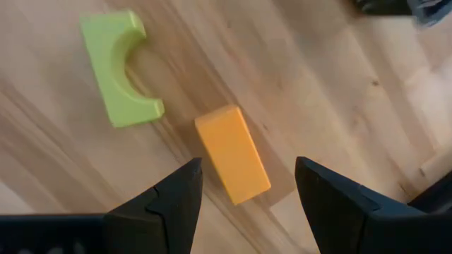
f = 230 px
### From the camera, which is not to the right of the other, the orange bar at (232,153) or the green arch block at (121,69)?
the green arch block

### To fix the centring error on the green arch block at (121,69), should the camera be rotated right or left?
left

